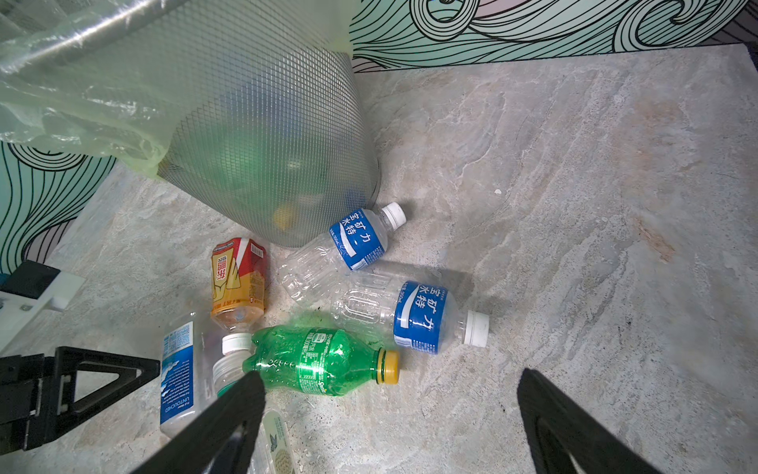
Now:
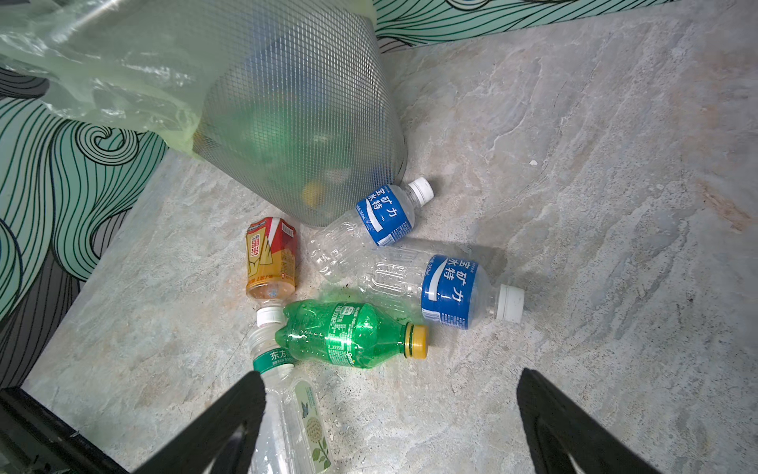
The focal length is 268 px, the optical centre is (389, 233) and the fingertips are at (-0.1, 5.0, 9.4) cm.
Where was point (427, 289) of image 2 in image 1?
[400, 315]
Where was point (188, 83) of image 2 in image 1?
[156, 117]
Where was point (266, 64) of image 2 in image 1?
[242, 100]
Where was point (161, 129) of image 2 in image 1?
[121, 155]
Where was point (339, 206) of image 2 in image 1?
[312, 229]
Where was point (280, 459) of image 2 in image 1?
out of view
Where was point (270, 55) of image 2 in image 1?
[246, 92]
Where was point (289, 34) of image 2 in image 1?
[266, 73]
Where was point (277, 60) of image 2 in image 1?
[253, 96]
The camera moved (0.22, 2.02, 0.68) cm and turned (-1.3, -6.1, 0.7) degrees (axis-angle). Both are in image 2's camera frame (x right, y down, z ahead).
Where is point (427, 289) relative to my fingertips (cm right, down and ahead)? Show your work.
Match in image 1: (400, 315)
Lens distortion: small
Corrected for the turn = (400, 315) rotated by (1.3, 6.1, -0.7) degrees = (430, 309)
Shift in y = 309 − 289 = 20 px
Pixels from centre = 309 − 233 = 76 px
Depth = (focal length × move down − pixels from centre × move ahead) / shift = (268 × 2.02 − 76 × 0.68) / 20 = (541.36 − 51.68) / 20 = 489.68 / 20 = 24.5 cm
Right of the camera ≈ 3.5 cm
Down from the camera ≈ 4.8 cm
From the fingertips = (right, down, depth) − fingertips = (3.5, 4.8, 24.5) − (-0.1, 5.0, 9.4) = (3.6, -0.2, 15.1) cm
Between the fingers? no
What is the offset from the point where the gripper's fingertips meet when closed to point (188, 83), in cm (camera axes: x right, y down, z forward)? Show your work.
Match in image 1: (156, 117)
Lens distortion: small
Corrected for the turn = (156, 117) rotated by (1.3, 6.1, -0.7) degrees = (199, 122)
Shift in y = 122 − 83 = 39 px
Pixels from centre = 122 − 233 = -111 px
Depth = (focal length × move down − pixels from centre × move ahead) / shift = (268 × 2.02 − (-111) × 0.68) / 39 = (541.36 − (-75.48)) / 39 = 616.84 / 39 = 15.8 cm
Right of the camera ≈ -11.9 cm
Down from the camera ≈ -8.3 cm
From the fingertips = (right, down, depth) − fingertips = (-11.9, -8.3, 15.8) − (-0.1, 5.0, 9.4) = (-11.8, -13.3, 6.4) cm
Between the fingers? no
